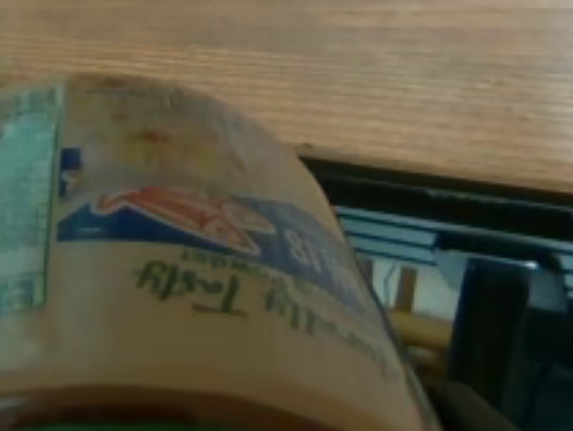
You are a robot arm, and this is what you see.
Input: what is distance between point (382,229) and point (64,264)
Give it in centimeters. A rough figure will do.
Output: approx 30 centimetres
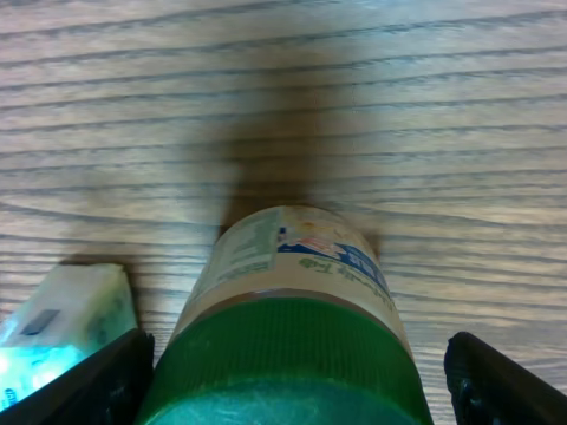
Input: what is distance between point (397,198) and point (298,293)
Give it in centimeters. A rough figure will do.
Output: approx 7 centimetres
